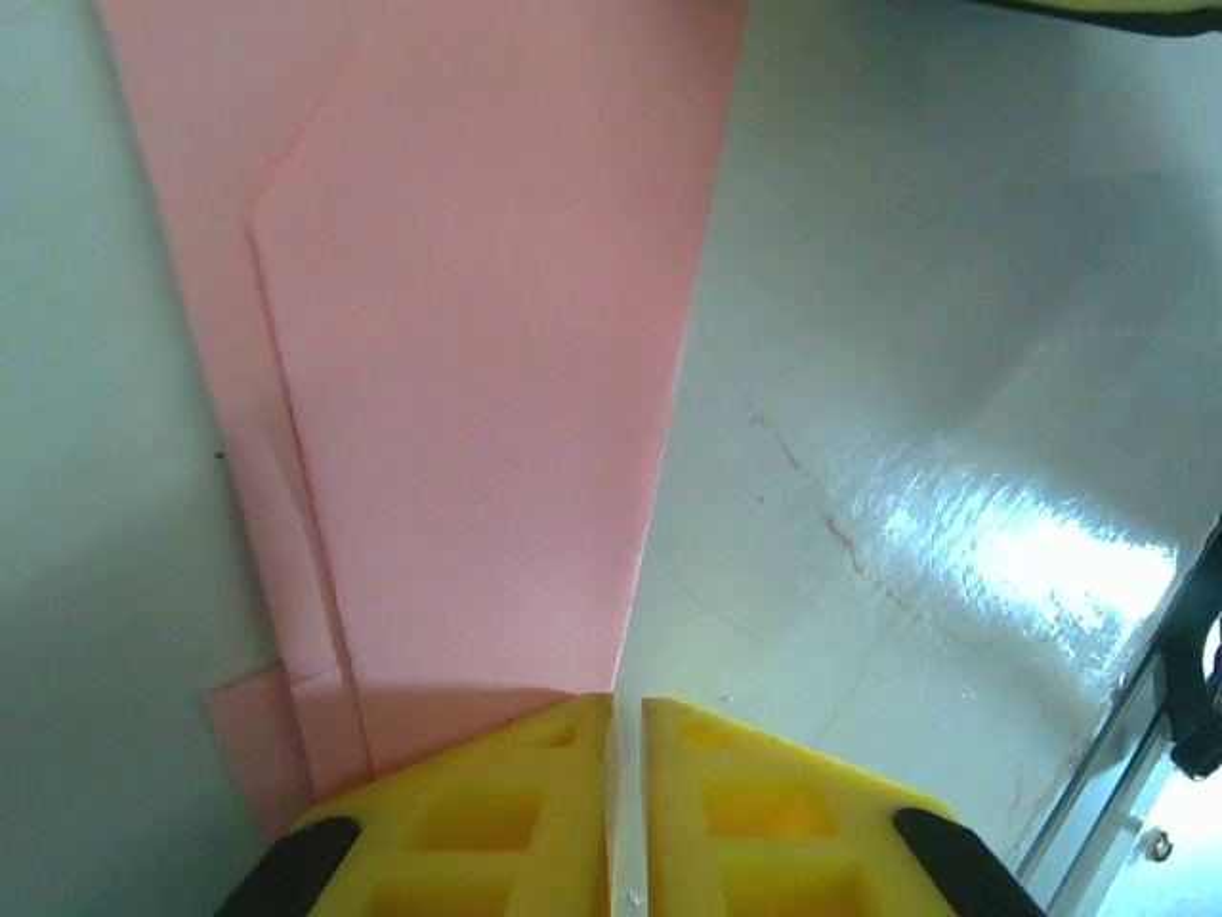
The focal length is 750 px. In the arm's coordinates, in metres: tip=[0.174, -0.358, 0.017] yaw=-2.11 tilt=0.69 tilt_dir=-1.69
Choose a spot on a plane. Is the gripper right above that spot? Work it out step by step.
Plane: pixel (478, 383)
Going straight down, the gripper lands at: (612, 727)
Error right in the image: about -0.016 m
Error up in the image: about 0.045 m
Image right, in the arm's axes = (cos(yaw), sin(yaw)) = (cos(-2.11), sin(-2.11)) = (-0.513, -0.858)
Image up, in the arm's axes = (-sin(yaw), cos(yaw)) = (0.858, -0.513)
Move = error right * image right + error up * image up = -0.016 * (-0.513, -0.858) + 0.045 * (0.858, -0.513) = (0.047, -0.009) m
New position = tip + move = (0.174, -0.358) + (0.047, -0.009) = (0.221, -0.367) m
Distance to move = sqrt(0.047^2 + (-0.009)^2) = 0.048 m
Lined up (within 0.02 m)? 0.048 >= 0.02, so no
